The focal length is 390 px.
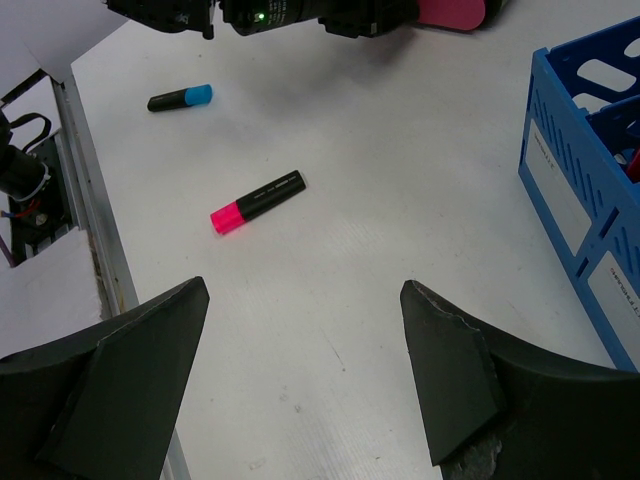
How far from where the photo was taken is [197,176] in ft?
1.549

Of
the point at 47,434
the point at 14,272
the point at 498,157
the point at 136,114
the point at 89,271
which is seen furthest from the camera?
the point at 136,114

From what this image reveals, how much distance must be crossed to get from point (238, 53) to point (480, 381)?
1.915ft

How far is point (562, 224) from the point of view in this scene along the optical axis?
0.269 m

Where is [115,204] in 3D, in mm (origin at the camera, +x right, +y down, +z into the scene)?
(-264, -54, 502)

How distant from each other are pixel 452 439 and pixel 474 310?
222 millimetres

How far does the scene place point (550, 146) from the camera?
248 millimetres

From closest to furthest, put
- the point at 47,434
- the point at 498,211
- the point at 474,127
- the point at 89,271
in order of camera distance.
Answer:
the point at 47,434
the point at 498,211
the point at 474,127
the point at 89,271

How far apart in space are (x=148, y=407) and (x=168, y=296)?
1.32 inches

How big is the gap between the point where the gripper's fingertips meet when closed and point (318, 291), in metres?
0.203

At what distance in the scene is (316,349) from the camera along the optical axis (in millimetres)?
329

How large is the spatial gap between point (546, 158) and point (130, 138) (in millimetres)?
524

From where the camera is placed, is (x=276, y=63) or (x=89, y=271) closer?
(x=89, y=271)

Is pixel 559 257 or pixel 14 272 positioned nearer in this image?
pixel 559 257

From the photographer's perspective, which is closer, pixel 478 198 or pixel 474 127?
pixel 478 198

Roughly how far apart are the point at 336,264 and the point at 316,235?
3.9 cm

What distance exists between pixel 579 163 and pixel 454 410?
0.186 meters

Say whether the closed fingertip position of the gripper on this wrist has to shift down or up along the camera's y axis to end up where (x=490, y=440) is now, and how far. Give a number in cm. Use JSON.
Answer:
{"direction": "down", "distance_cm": 2.1}

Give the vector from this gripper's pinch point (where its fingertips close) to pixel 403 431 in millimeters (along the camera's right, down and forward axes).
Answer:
(66, 117, 130)

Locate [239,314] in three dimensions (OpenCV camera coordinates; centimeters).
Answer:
(-7.6, 6.4, 36.8)

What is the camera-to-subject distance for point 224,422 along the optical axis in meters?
0.328

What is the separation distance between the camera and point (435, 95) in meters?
0.402

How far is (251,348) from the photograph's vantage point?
1.145 ft

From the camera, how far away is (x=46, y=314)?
1.500ft

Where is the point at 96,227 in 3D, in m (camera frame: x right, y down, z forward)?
(-0.292, -0.024, 0.506)

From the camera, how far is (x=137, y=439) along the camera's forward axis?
3.73 inches

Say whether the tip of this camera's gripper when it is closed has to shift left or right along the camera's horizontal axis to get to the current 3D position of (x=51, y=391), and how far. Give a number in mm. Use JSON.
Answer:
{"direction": "left", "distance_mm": 38}
